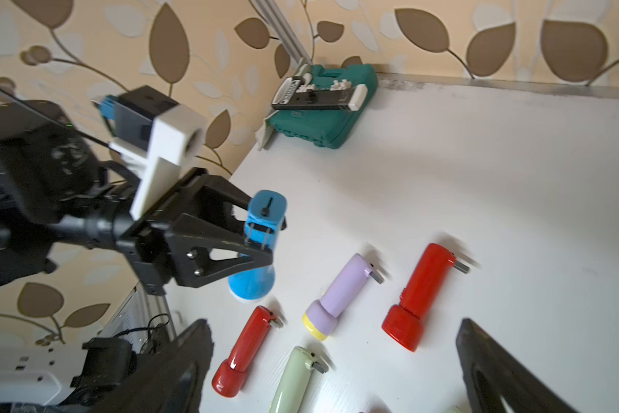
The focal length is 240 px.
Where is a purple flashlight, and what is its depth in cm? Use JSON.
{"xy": [320, 318], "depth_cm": 33.8}
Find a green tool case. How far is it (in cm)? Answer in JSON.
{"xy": [322, 128], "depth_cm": 50.3}
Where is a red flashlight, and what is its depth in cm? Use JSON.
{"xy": [230, 376], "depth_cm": 37.7}
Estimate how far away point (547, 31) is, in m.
0.332
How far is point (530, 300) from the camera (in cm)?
26.4
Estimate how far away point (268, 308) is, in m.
0.433
